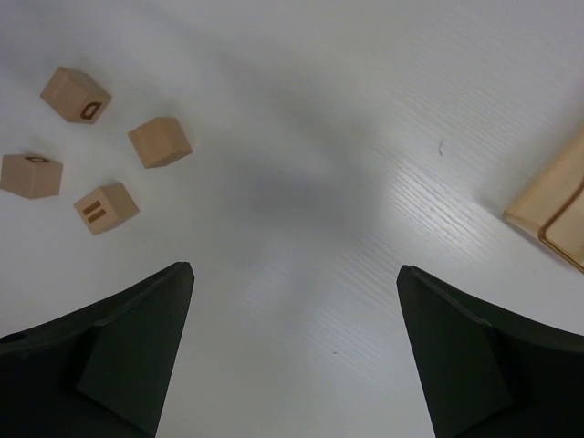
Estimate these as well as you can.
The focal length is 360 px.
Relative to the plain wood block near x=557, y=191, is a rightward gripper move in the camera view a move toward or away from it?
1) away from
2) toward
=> 2) toward
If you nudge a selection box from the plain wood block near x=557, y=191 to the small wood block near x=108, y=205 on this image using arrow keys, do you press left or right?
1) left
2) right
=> 1) left
